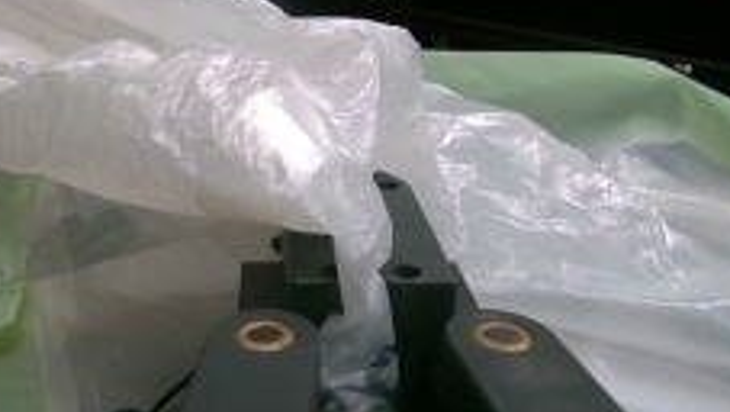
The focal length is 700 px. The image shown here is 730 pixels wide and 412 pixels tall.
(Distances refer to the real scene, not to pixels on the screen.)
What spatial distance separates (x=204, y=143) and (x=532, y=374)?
5.6 cm

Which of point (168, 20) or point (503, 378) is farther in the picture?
point (168, 20)

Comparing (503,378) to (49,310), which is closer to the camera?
(503,378)

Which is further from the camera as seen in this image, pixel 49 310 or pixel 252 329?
pixel 49 310

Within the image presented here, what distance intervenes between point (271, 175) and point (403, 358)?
3.1 cm

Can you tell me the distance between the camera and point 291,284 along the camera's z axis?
0.083 meters

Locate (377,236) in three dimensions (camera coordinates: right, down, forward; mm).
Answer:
(1, 4, 94)

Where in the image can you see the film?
(233, 123)

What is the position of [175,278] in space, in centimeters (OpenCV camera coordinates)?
(-3.6, 1.4, 12.9)

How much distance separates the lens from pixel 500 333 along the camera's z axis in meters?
0.077

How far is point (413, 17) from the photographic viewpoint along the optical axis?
139.0cm

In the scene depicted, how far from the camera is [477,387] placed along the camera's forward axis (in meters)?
0.068

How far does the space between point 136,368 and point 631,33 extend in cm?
115.4

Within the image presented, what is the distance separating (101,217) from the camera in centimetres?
13.7

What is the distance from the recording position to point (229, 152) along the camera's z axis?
9.9 centimetres

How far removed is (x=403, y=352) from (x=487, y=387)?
0.059 ft

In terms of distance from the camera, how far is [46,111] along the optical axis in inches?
4.37

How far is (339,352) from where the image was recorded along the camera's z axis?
0.275ft
